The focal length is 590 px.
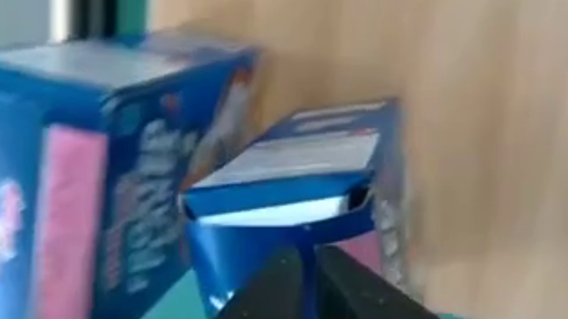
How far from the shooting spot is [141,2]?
0.271 meters

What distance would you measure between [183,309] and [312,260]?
214 mm

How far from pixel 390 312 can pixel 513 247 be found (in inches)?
6.59

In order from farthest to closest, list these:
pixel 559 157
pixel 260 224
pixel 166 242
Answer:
pixel 559 157 > pixel 166 242 > pixel 260 224

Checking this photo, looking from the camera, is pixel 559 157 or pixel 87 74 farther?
pixel 559 157

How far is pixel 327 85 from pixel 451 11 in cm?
5.2

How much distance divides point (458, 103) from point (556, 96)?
33 mm

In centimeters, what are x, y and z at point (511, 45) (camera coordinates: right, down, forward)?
(7.9, -4.0, 20.8)

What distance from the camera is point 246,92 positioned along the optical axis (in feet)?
0.681

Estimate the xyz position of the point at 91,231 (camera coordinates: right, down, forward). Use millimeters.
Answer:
(-43, 16, 127)

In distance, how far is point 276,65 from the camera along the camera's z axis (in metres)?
0.230

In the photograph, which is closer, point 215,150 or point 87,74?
point 87,74

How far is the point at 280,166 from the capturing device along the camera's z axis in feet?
0.429

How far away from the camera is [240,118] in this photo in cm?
20.6

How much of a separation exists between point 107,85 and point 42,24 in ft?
4.021

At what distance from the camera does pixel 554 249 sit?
0.223 meters

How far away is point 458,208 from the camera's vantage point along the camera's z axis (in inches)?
8.97

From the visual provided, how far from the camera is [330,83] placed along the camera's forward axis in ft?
0.746

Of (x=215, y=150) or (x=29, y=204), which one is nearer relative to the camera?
(x=29, y=204)

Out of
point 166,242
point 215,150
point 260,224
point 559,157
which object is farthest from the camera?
point 559,157

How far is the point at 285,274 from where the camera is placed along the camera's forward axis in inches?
3.56

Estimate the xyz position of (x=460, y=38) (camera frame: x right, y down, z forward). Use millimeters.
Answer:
(63, -43, 212)
